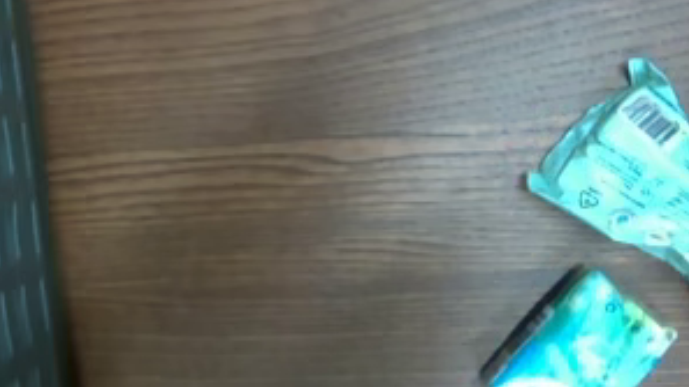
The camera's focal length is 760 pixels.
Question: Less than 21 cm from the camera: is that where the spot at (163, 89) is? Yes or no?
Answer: No

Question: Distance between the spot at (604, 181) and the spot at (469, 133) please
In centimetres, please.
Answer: 6.7

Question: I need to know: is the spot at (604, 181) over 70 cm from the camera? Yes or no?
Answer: No

